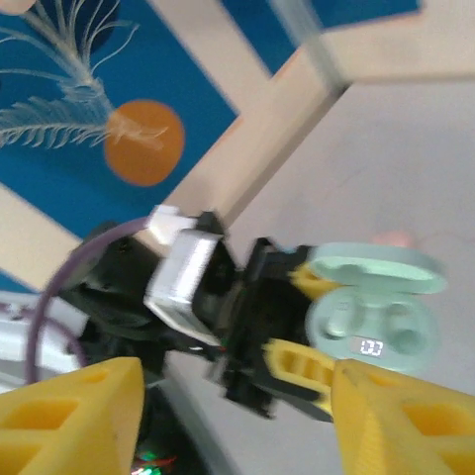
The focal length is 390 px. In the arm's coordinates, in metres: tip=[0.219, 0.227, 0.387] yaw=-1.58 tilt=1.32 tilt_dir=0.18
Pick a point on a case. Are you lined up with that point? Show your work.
Case: pixel (372, 321)
Where the gripper would land if lowered straight down: below the picture
Error right in the picture ~ 0.012 m
Error up in the picture ~ 0.061 m
Picture right, in the arm's axes = (cos(yaw), sin(yaw)) = (cos(-1.58), sin(-1.58)) = (-0.009, -1.000)
Picture up, in the arm's axes = (-sin(yaw), cos(yaw)) = (1.000, -0.009)
Move = error right * picture right + error up * picture up = 0.012 * (-0.009, -1.000) + 0.061 * (1.000, -0.009) = (0.061, -0.013) m
Target = tip + move = (0.219, 0.227) + (0.061, -0.013) = (0.280, 0.214) m
Distance to move = sqrt(0.061**2 + (-0.013)**2) = 0.062 m
Lined up (within 0.02 m)? 0.062 >= 0.02, so no
